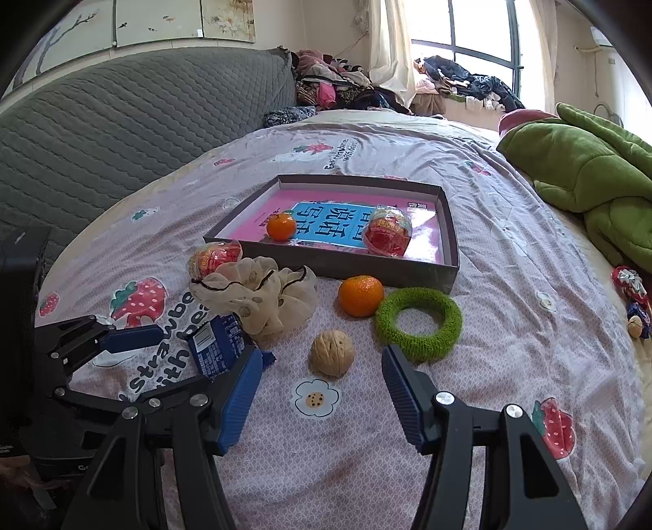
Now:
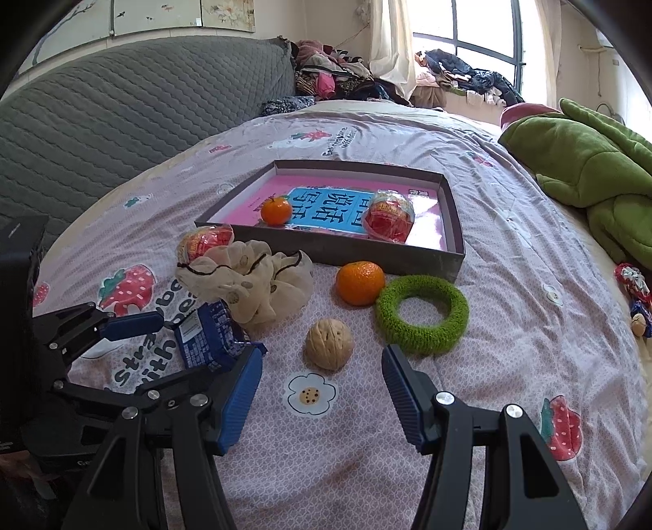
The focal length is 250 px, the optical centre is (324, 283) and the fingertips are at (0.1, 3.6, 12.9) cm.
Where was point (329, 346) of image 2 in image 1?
[332, 355]
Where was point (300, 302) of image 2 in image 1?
[305, 314]
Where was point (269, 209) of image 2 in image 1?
[274, 225]
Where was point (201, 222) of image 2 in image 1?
[209, 237]
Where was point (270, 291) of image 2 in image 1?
[278, 305]
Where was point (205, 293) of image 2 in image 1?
[218, 307]
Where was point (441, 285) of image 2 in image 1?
[436, 296]
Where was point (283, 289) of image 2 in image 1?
[289, 303]
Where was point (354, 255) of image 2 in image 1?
[355, 270]
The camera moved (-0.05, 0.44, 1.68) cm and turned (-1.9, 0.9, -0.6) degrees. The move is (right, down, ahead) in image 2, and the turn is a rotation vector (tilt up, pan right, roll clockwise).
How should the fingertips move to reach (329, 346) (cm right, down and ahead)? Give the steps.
Same point in image 1: (332, 355)
Lens distortion: small
With the camera's turn undone = (332, 355) rotated by (1.9, -0.9, 0.6) degrees = (327, 346)
Parallax in x = 327 - 329 = -2 px, too small to triangulate
Depth by eye ~ 15.6 cm
Right of the camera = (x - centre x) * depth / focal length = (329 - 324) * 15.6 / 250 = 0.3 cm
Down from the camera = (y - centre y) * depth / focal length = (346 - 283) * 15.6 / 250 = 3.9 cm
From the fingertips = (right, down, depth) - fingertips = (0.3, 3.9, 15.6) - (0.1, 3.6, 12.9) = (0.2, 0.3, 2.7) cm
Between the fingers? no
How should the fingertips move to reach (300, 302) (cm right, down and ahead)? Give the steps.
Same point in image 1: (305, 314)
Lens distortion: small
With the camera's turn undone = (305, 314) rotated by (1.9, -0.9, 0.6) degrees = (301, 305)
Parallax in y = 305 - 302 = 3 px, too small to triangulate
Depth by eye ~ 19.3 cm
Right of the camera = (x - centre x) * depth / focal length = (300 - 324) * 19.3 / 250 = -1.9 cm
Down from the camera = (y - centre y) * depth / focal length = (302 - 283) * 19.3 / 250 = 1.5 cm
From the fingertips = (right, down, depth) - fingertips = (-1.9, 1.5, 19.3) - (0.1, 3.6, 12.9) = (-2.0, -2.1, 6.4) cm
Between the fingers? no
